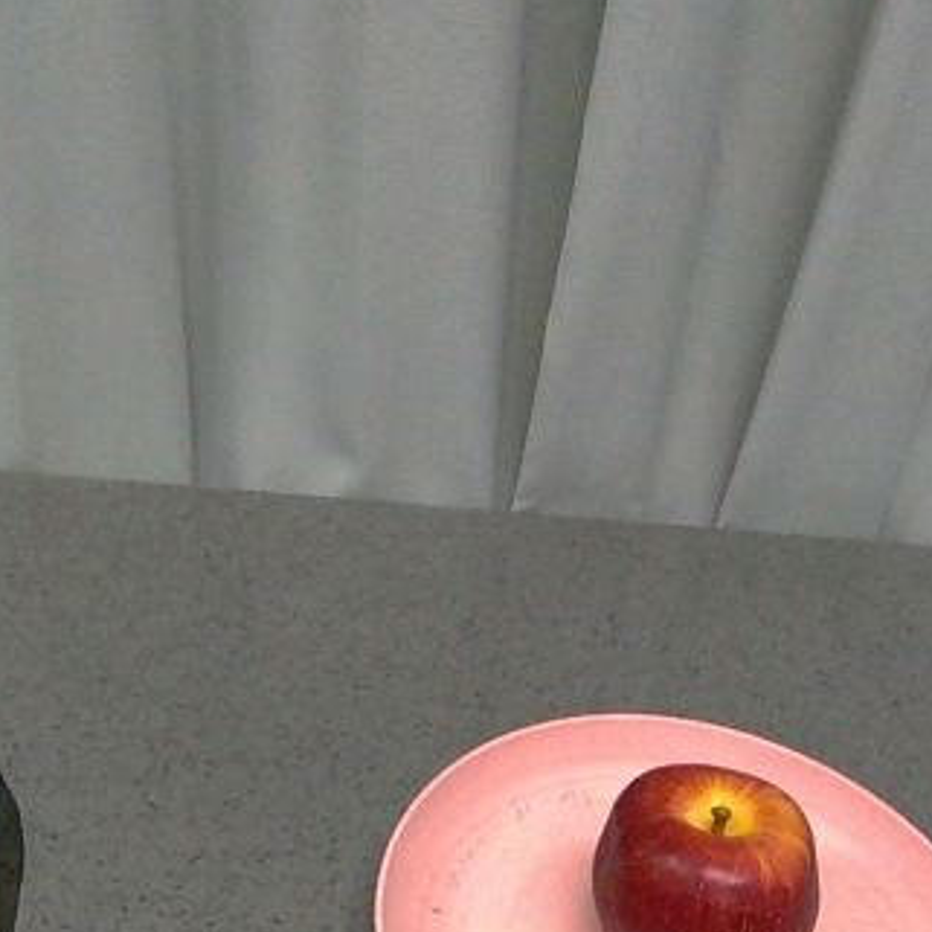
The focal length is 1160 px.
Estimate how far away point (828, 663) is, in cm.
60.8
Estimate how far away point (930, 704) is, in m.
0.585
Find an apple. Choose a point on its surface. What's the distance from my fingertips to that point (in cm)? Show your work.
Where the fingertips would meet: pixel (501, 808), depth ≈ 10.2 cm
Apple: pixel (704, 884), depth ≈ 37.4 cm
Ahead = object depth - fingertip depth = 37.4 - 10.2 = 27.2 cm
Right of the fingertips ≈ 9.3 cm
Down from the fingertips ≈ 7.4 cm
Total distance = √(ahead² + right² + down²) = √(27.2² + 9.3² + 7.4²) = 29.7 cm
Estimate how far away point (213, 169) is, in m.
0.634
